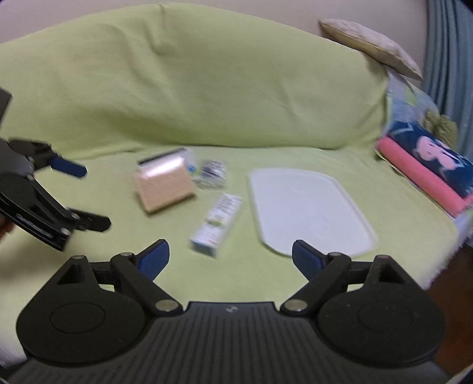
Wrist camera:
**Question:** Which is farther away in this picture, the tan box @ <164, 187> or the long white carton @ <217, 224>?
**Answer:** the tan box

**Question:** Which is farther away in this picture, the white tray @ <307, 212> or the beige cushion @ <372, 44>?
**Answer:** the beige cushion

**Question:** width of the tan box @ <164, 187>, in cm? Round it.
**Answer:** 11cm

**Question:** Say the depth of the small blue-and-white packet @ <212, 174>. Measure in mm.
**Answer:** 494mm

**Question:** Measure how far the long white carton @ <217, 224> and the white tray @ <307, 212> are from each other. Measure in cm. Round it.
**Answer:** 19cm

